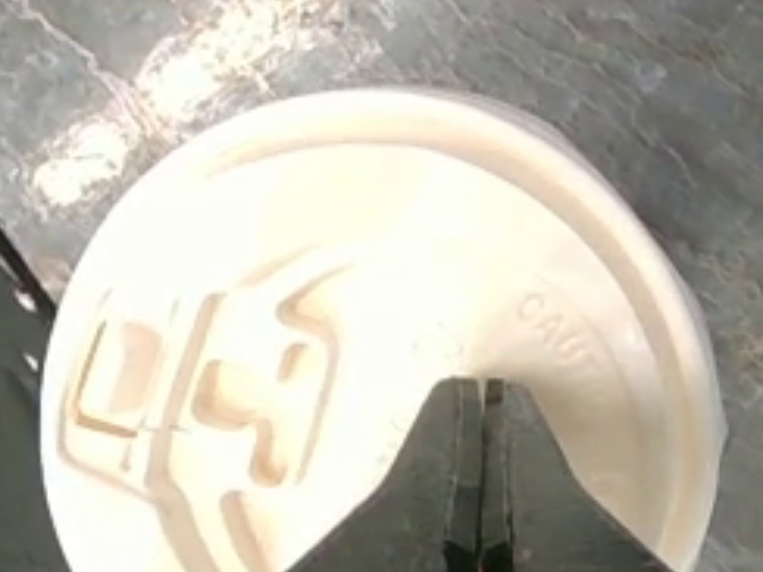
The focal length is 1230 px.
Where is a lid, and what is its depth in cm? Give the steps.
Pixel: (342, 251)
Edges: (44, 384), (697, 312)
Span in pixels = √((697 − 44)² + (384 − 312)²) = 657 px
Actual span ≈ 8.3 cm
Depth = focal length × actual span / span in pixels = 1230 × 8.3 / 657 = 15.5 cm
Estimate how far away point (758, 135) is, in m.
0.256
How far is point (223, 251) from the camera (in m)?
0.151
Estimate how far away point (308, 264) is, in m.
0.151
